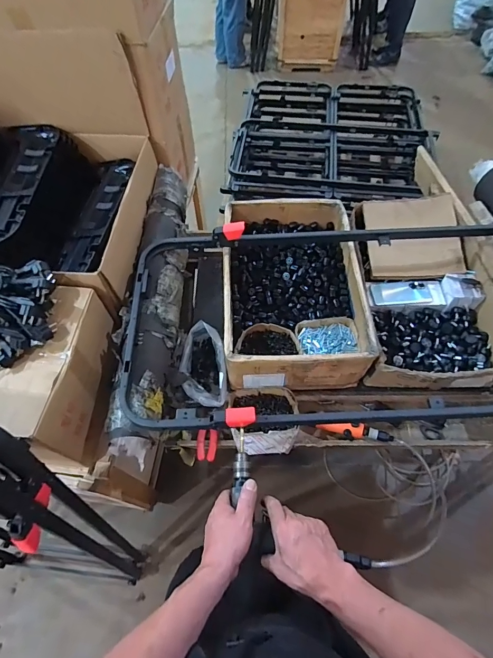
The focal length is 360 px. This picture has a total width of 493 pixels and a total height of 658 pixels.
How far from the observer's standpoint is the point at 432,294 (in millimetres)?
1008

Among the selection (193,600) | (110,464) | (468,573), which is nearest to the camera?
(193,600)

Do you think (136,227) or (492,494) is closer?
(136,227)

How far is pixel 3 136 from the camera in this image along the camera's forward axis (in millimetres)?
1042

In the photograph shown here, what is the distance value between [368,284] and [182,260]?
531mm

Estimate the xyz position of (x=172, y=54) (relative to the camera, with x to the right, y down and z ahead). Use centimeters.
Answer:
(-22.9, -85.0, 110.4)

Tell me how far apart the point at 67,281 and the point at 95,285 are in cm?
6.6

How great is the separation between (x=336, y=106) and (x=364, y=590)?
2554 mm

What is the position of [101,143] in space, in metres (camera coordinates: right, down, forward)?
(-0.458, -0.585, 1.129)

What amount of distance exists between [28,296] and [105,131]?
2.146 feet

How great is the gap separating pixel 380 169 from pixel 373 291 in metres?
1.684

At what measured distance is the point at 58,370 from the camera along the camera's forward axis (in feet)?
2.363

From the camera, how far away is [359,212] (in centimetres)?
110.9

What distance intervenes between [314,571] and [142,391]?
45.9 centimetres

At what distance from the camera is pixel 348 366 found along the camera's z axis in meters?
0.833

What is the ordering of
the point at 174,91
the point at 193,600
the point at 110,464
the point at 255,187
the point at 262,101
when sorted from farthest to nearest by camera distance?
the point at 262,101
the point at 255,187
the point at 174,91
the point at 110,464
the point at 193,600

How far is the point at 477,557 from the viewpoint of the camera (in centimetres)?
135.8

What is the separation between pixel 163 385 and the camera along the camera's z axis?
846mm

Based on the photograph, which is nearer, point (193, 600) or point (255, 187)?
point (193, 600)

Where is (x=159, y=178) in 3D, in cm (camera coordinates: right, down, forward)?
(-27.0, -46.7, 111.0)

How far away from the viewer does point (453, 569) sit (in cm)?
139.9

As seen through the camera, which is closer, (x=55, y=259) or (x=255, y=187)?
(x=55, y=259)

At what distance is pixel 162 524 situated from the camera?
1394mm
